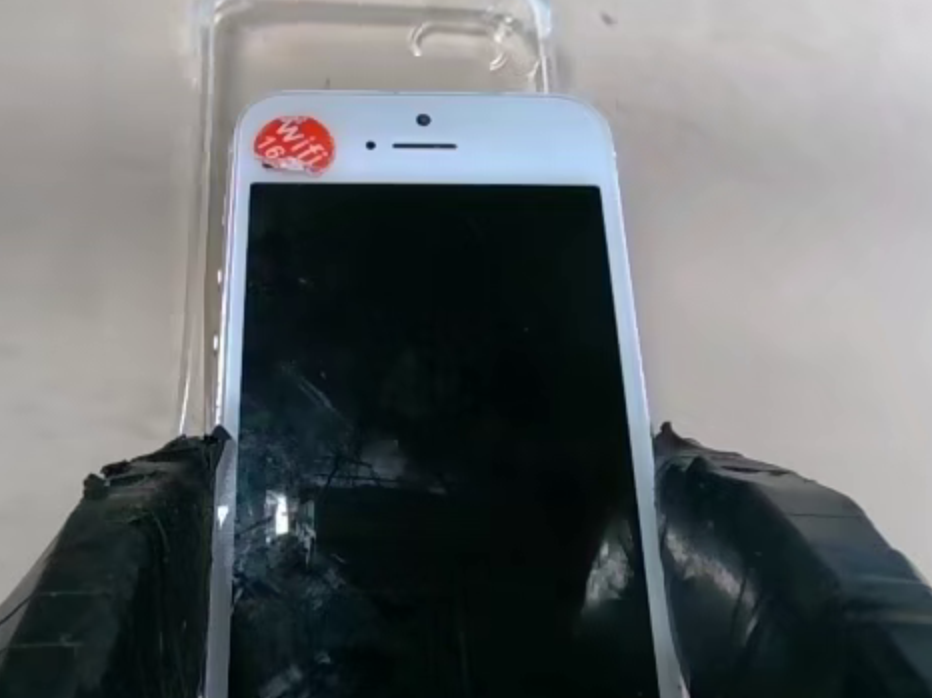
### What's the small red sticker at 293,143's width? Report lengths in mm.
11mm

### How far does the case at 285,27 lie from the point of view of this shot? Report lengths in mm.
133mm

